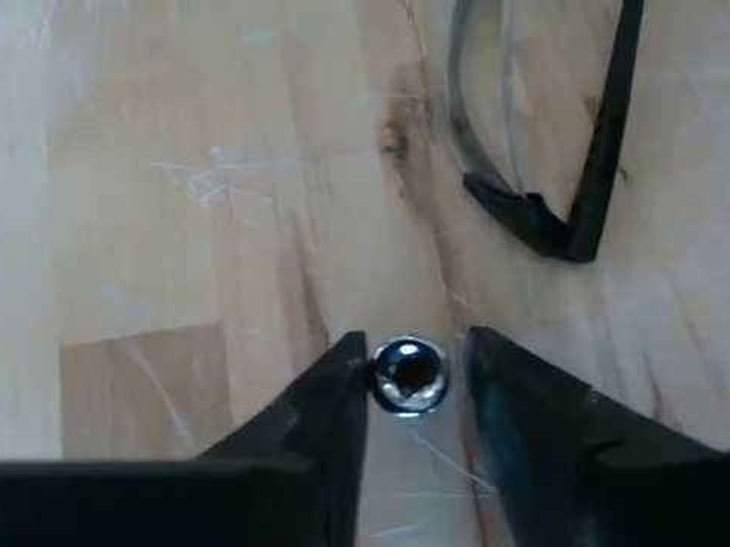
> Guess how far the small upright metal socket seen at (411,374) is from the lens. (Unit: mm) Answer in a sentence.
The distance from the camera to the small upright metal socket seen at (411,374) is 95 mm.
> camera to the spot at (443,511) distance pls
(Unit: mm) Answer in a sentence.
The spot at (443,511) has a depth from the camera of 105 mm.
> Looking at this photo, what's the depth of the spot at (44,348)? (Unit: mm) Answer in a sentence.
The spot at (44,348) lies at roughly 124 mm from the camera.
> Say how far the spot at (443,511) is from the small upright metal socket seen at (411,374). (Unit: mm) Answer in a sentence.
A straight line from the spot at (443,511) to the small upright metal socket seen at (411,374) would be 34 mm long.
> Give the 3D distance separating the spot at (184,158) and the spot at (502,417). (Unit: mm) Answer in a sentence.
The direct distance between the spot at (184,158) and the spot at (502,417) works out to 99 mm.
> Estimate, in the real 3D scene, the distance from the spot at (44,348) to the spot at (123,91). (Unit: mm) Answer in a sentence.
In the real scene, the spot at (44,348) and the spot at (123,91) are separated by 71 mm, point to point.
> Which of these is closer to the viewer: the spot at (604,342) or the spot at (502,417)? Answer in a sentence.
Looking at the spot at (604,342) and the spot at (502,417), what sits nearer the lens is the spot at (502,417).
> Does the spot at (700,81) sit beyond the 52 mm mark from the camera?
yes
